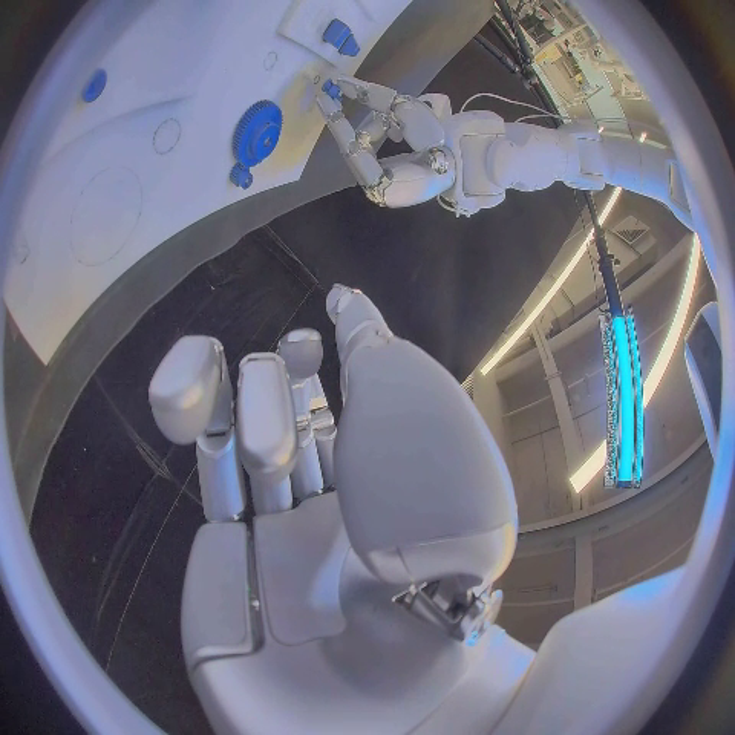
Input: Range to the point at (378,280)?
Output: 99.4 cm
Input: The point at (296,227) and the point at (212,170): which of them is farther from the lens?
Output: the point at (296,227)
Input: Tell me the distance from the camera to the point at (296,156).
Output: 24.5 cm
